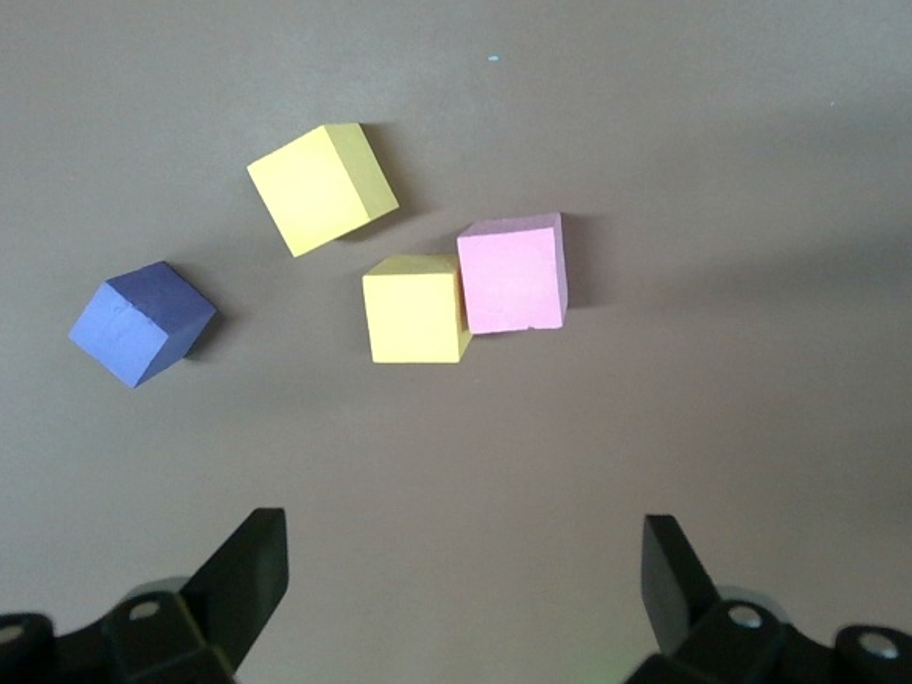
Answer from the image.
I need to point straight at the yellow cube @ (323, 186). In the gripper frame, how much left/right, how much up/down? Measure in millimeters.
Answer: It's 101 millimeters to the left and 124 millimeters up in the gripper's frame.
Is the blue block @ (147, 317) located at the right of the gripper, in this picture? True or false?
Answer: false
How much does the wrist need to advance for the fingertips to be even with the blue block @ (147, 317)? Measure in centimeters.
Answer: Approx. 26.1 centimeters.
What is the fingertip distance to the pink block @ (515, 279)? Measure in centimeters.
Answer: It measures 22.7 centimeters.
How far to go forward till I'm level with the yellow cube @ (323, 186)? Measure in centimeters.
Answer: Around 22.0 centimeters to go.
